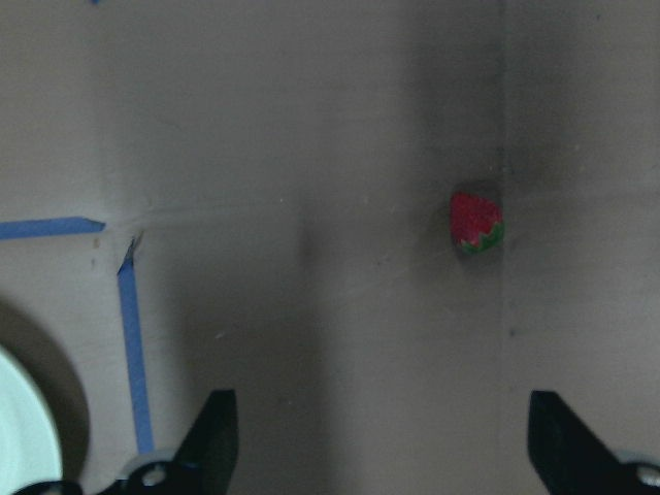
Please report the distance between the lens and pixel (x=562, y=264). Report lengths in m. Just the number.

0.300

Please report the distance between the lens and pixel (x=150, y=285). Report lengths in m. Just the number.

0.273

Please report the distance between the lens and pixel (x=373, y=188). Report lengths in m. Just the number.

0.278

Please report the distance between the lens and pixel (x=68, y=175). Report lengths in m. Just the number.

0.257

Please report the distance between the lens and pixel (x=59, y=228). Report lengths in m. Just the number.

0.262

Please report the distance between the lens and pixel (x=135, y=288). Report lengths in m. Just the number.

0.273

